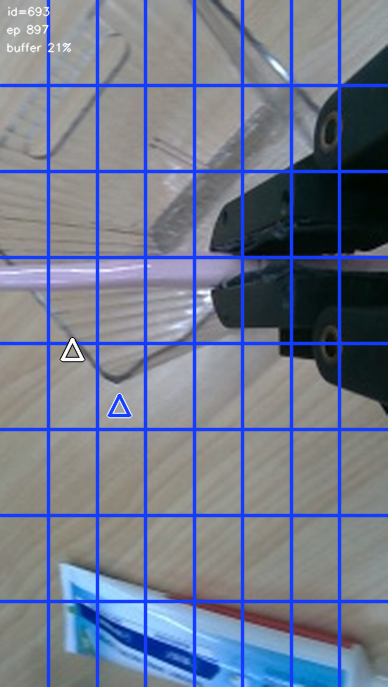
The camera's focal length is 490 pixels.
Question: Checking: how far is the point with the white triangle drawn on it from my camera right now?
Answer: The estimated depth of the point with the white triangle drawn on it from the camera is 31.3 centimetres.

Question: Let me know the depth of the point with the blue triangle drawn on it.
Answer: The depth of the point with the blue triangle drawn on it is 30.2 centimetres.

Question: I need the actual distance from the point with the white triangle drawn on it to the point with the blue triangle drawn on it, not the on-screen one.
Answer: As the crow flies, the point with the white triangle drawn on it to the point with the blue triangle drawn on it is 4.7 centimetres.

